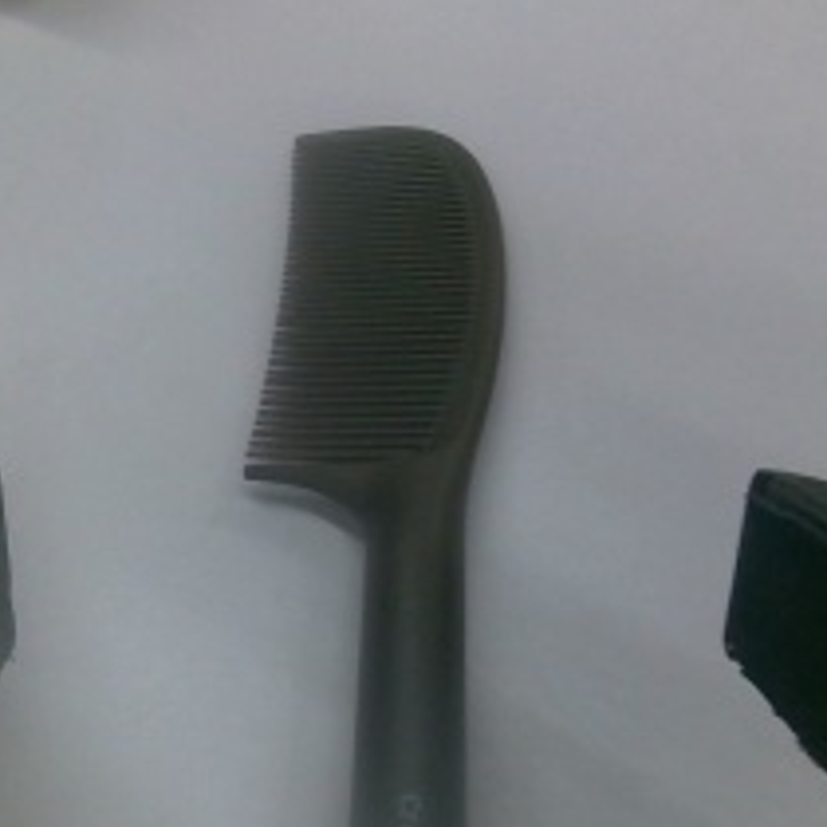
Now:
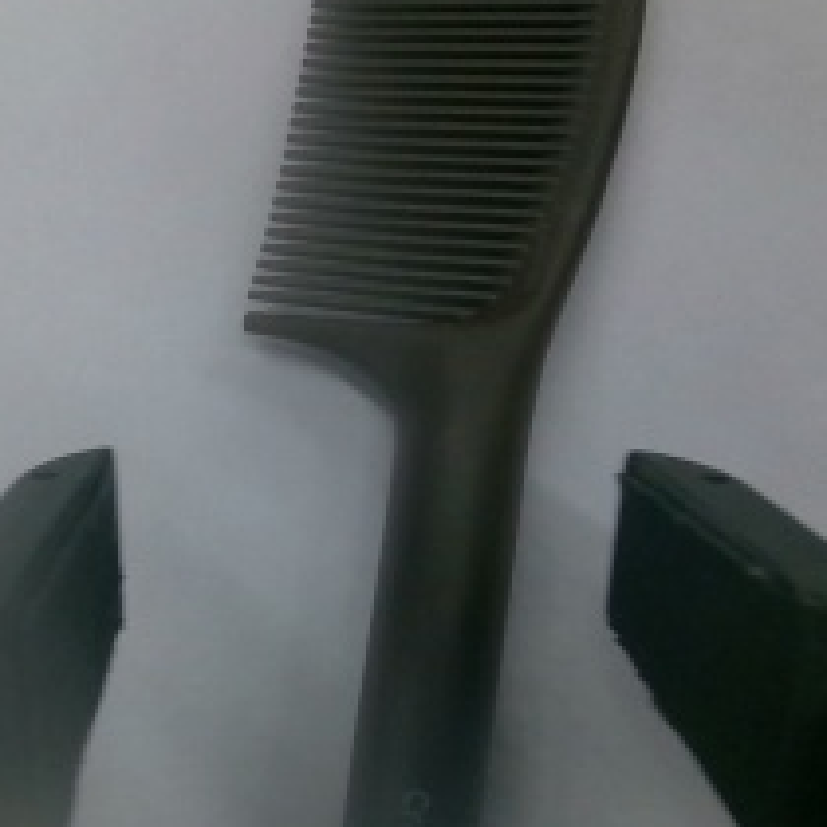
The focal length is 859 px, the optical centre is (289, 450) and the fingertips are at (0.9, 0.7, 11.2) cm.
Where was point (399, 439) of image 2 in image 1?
[368, 553]
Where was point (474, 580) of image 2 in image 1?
[438, 651]
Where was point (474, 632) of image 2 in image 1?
[445, 692]
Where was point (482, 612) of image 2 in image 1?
[450, 677]
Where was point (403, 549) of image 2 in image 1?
[381, 631]
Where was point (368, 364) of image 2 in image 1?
[338, 494]
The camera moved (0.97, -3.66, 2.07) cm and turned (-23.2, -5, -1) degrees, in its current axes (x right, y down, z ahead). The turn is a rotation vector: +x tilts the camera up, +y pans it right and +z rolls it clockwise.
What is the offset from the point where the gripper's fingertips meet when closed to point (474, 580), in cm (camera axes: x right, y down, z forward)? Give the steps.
In image 1: (438, 651)
Lens distortion: small
Without the rotation = (438, 651) rotated by (23.2, 5, 1) degrees = (515, 302)
Shift in y = 302 - 580 = -278 px
Pixels from centre = 302 - 450 = -148 px
Depth = (focal length * move down - pixels from centre * move ahead) / shift = (859 * (-3.66) - (-148) * 2.07) / (-278) = (-3143.94 - (-306.36)) / (-278) = -2837.58 / (-278) = 10.2 cm
Right of the camera = (x - centre x) * depth / focal length = (474 - 289) * 10.2 / 859 = 2.2 cm
Down from the camera = (y - centre y) * depth / focal length = (580 - 450) * 10.2 / 859 = 1.5 cm
From the fingertips = (right, down, depth) - fingertips = (2.2, 1.5, 10.2) - (0.9, 0.7, 11.2) = (1.3, 0.8, -1.0) cm
If I closed now, would that point be between the fingertips? yes
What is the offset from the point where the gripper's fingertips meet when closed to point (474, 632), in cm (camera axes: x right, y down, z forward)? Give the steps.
In image 1: (445, 692)
Lens distortion: small
Without the rotation = (445, 692) rotated by (23.2, 5, 1) degrees = (518, 342)
Shift in y = 342 - 632 = -290 px
Pixels from centre = 342 - 450 = -108 px
Depth = (focal length * move down - pixels from centre * move ahead) / shift = (859 * (-3.66) - (-108) * 2.07) / (-290) = (-3143.94 - (-223.56)) / (-290) = -2920.38 / (-290) = 10.1 cm
Right of the camera = (x - centre x) * depth / focal length = (474 - 289) * 10.1 / 859 = 2.2 cm
Down from the camera = (y - centre y) * depth / focal length = (632 - 450) * 10.1 / 859 = 2.1 cm
From the fingertips = (right, down, depth) - fingertips = (2.2, 2.1, 10.1) - (0.9, 0.7, 11.2) = (1.3, 1.4, -1.1) cm
If I closed now, would that point be between the fingertips? maybe
